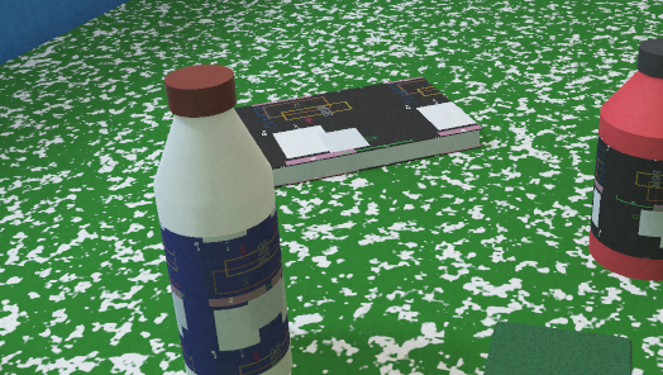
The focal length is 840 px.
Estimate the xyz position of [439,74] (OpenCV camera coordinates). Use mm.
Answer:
(104, -109, 803)

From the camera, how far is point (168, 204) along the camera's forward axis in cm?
37.7

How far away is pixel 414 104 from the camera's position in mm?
699

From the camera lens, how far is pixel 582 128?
677 mm

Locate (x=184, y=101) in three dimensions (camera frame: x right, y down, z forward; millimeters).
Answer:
(-62, -36, 361)

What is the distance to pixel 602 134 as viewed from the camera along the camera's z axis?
477mm

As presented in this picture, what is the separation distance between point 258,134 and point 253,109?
5.2 centimetres

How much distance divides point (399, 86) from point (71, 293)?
1.119 feet

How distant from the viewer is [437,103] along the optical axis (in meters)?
0.699

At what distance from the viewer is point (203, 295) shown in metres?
0.394

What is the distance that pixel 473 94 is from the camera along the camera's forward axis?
0.754m

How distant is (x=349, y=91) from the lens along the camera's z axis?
73.2 cm

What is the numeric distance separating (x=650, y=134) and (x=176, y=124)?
252 millimetres

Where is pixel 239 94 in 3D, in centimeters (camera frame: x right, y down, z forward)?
(-8.5, -8.6, 78.6)

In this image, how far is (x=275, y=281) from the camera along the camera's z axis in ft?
1.338
